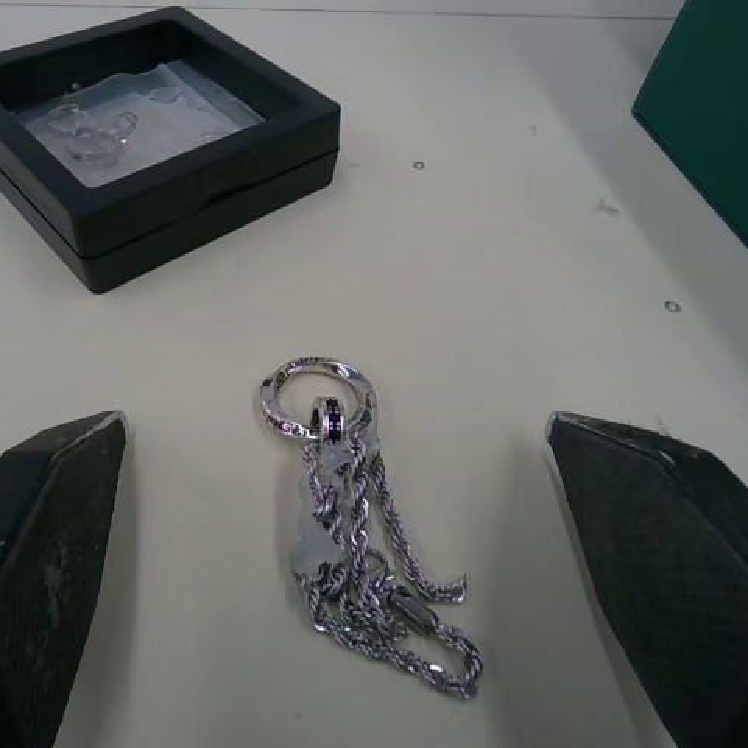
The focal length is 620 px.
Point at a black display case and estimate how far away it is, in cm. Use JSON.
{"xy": [117, 229], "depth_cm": 12.1}
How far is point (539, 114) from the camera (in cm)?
18.5
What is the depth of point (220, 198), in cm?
13.4
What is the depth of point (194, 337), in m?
0.121
